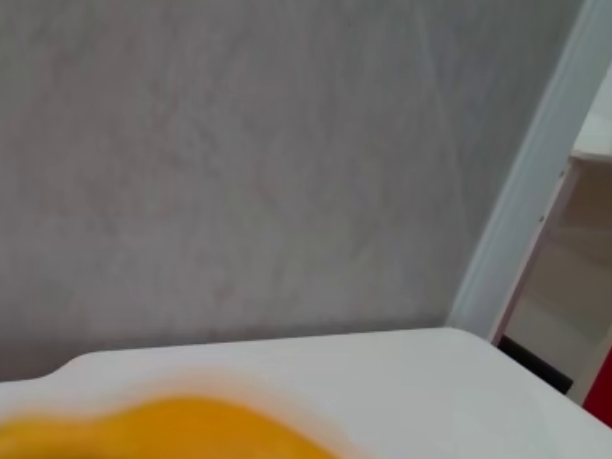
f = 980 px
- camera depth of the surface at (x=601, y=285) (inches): 85.4
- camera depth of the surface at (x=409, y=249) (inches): 29.3
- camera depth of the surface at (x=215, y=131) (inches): 22.4
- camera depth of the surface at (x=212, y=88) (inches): 21.8
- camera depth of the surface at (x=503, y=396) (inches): 27.8
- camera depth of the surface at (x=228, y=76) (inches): 21.9
